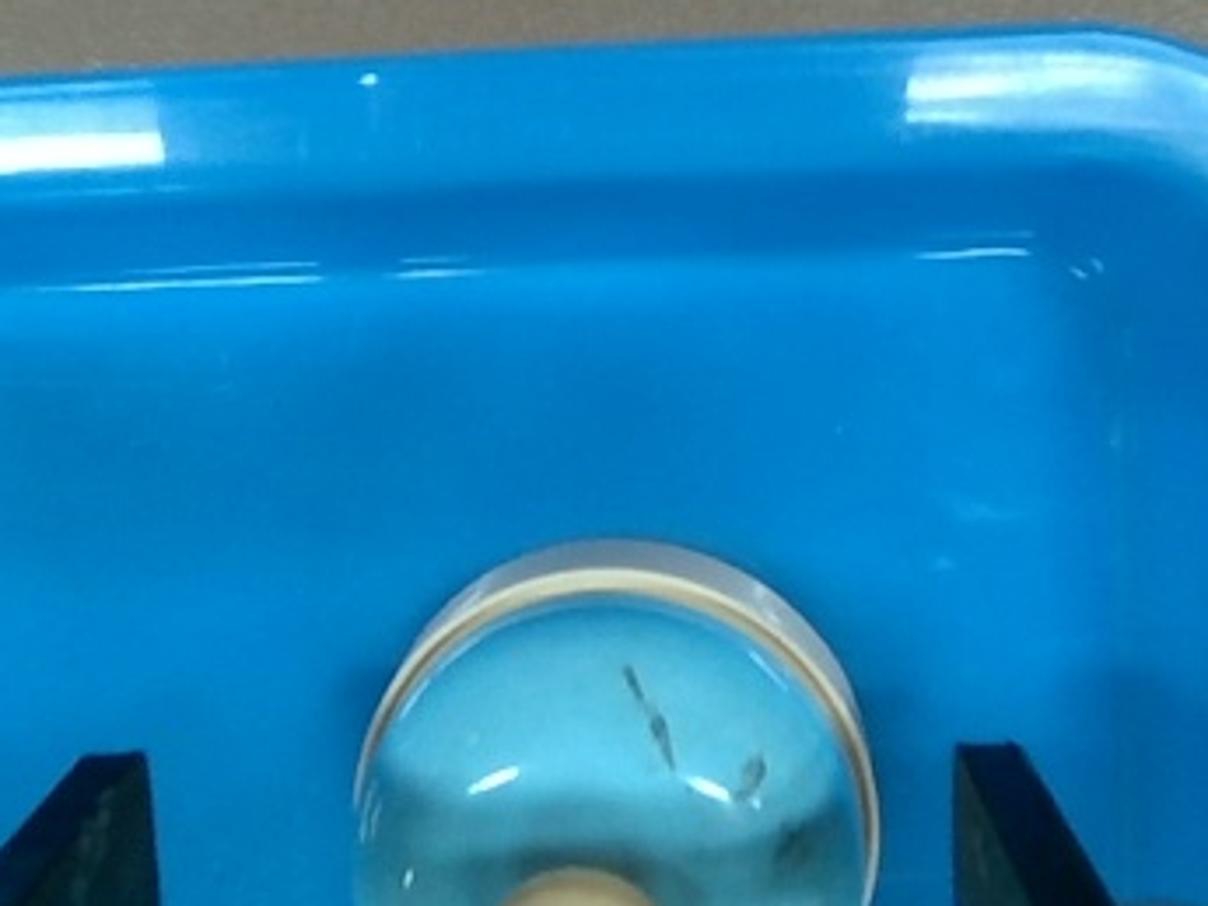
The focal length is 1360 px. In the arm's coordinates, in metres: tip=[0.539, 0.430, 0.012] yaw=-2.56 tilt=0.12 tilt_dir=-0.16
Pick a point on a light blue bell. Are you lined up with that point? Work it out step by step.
Light blue bell: at (618, 816)
Spot straight below the gripper: (552, 771)
Offset right in the picture ~ 0.011 m
Offset up in the picture ~ 0.006 m, after correcting for the viewing angle (in raw pixels, the point is below the landing spot)
Picture right, in the arm's axes = (cos(yaw), sin(yaw)) = (cos(-2.56), sin(-2.56)) = (-0.836, -0.549)
Picture up, in the arm's axes = (-sin(yaw), cos(yaw)) = (0.549, -0.836)
Move = offset right * picture right + offset up * picture up = 0.011 * (-0.836, -0.549) + 0.006 * (0.549, -0.836) = (-0.006, -0.011) m
Target = tip + move = (0.539, 0.430) + (-0.006, -0.011) = (0.533, 0.419) m
Distance to move = sqrt((-0.006)**2 + (-0.011)**2) = 0.013 m
Lined up (within 0.02 m)? 0.013 < 0.02, so yes
